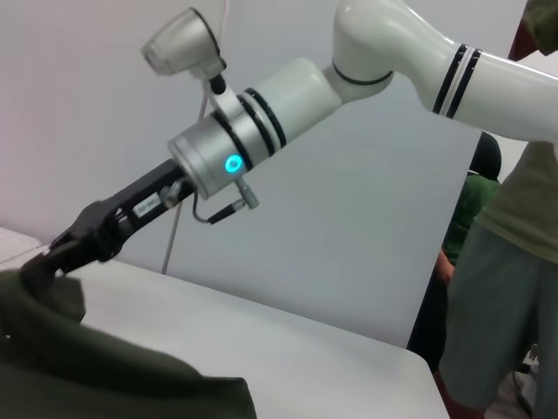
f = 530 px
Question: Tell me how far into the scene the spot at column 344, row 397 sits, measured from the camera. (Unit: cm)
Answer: 59.8

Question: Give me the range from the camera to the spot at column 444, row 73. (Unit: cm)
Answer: 42.4

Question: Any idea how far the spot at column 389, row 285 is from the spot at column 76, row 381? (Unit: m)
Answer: 0.476

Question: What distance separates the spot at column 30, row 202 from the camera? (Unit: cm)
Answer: 81.6

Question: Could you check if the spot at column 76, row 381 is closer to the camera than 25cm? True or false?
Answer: False.

